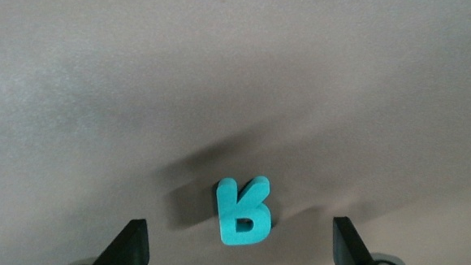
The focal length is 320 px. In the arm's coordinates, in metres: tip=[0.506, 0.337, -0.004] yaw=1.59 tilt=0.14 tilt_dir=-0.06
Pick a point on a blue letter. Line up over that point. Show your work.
Blue letter: pixel (244, 216)
Spot straight below the gripper: (240, 222)
Offset right in the image ≈ 0.002 m
Offset up in the image ≈ 0.009 m
Image right, in the arm's axes = (cos(yaw), sin(yaw)) = (cos(1.59), sin(1.59)) = (-0.019, 1.000)
Image up, in the arm's axes = (-sin(yaw), cos(yaw)) = (-1.000, -0.019)
Move = offset right × image right + offset up × image up = 0.002 × (-0.019, 1.000) + 0.009 × (-1.000, -0.019) = (-0.009, 0.002) m
Target = tip + move = (0.506, 0.337) + (-0.009, 0.002) = (0.497, 0.339) m
Length of the move = √((-0.009)² + 0.002²) = 0.009 m
Lined up already (within 0.02 m)? 0.009 < 0.02, so yes
